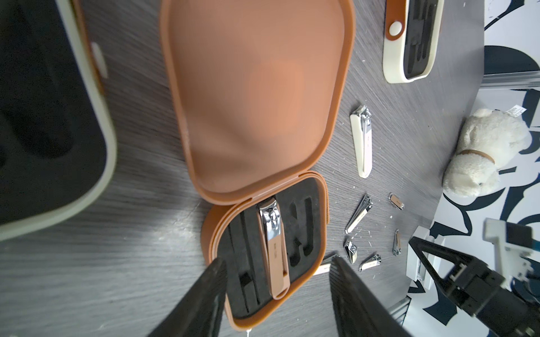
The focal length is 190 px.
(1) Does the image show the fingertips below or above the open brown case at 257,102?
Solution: Below
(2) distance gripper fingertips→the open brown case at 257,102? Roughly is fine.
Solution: About 3 inches
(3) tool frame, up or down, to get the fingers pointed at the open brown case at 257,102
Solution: Up
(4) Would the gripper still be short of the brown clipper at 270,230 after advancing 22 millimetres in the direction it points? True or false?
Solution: True
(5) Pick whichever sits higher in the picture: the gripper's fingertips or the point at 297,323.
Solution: The gripper's fingertips
